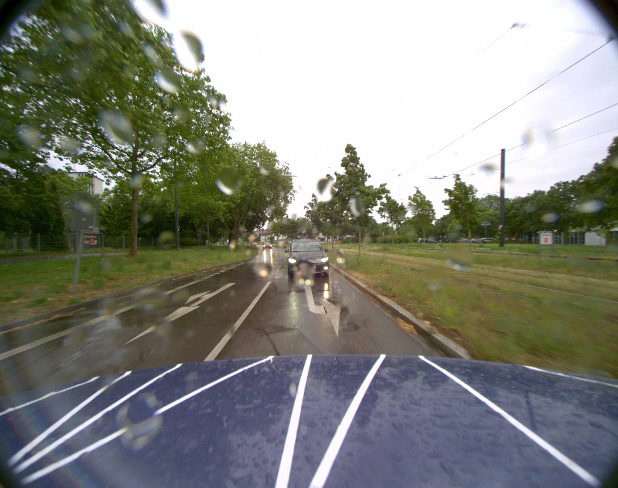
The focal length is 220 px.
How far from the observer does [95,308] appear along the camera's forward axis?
601cm

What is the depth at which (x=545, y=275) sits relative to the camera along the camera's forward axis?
28.6ft

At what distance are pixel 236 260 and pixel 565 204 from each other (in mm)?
43291

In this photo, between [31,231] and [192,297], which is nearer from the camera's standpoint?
[192,297]

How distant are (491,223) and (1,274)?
73305 mm

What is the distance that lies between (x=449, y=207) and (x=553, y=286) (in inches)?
457

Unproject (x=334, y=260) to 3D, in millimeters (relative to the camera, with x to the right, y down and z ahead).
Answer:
(1514, 845, 13292)

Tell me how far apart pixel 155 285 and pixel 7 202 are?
1248cm

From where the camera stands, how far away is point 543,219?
34.5m

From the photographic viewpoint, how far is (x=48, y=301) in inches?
223

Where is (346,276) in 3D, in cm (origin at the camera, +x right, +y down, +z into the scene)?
(152, 126, 907)

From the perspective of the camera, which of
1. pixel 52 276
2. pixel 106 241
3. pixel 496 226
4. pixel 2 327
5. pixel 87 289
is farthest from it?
pixel 496 226

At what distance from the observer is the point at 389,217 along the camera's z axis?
87.9ft

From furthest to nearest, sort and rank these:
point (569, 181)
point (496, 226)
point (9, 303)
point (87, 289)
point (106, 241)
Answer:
point (496, 226)
point (569, 181)
point (106, 241)
point (87, 289)
point (9, 303)

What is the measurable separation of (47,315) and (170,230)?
2767 centimetres

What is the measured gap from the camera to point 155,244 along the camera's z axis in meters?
28.7

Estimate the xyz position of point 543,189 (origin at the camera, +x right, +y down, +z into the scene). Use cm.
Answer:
(3934, -954, 3665)

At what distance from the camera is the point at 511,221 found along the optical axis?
4137cm

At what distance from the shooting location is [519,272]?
959cm

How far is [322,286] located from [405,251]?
55.8 feet

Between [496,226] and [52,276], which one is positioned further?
[496,226]

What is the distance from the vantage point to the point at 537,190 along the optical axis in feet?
122

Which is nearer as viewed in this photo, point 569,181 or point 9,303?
point 9,303
